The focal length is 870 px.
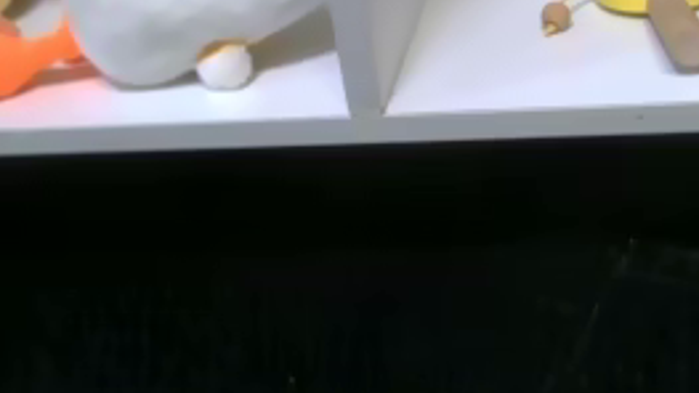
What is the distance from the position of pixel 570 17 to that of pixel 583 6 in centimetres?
1.3

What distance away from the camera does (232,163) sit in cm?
45.7

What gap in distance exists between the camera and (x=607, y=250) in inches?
14.41

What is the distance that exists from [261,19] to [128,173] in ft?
0.444

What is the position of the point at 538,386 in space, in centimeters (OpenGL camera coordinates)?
(6.9, -6.8, -32.1)

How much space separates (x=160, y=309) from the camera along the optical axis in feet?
1.278

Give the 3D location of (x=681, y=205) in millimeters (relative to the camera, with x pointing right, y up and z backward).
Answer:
(147, -4, -378)

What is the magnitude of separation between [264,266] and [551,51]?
6.24 inches

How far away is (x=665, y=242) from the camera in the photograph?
364 millimetres

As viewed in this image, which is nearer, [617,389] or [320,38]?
[617,389]

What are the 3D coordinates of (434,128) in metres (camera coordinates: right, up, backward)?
(0.034, 0.027, -0.340)

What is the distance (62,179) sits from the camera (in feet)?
1.542

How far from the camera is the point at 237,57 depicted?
1.228 ft

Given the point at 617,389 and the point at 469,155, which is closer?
the point at 617,389

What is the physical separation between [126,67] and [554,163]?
0.668ft

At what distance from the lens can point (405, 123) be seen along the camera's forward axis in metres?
0.341

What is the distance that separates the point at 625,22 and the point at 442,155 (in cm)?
11.3

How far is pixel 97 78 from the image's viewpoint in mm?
413

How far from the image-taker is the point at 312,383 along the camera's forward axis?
1.124 ft

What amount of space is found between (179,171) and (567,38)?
0.211m
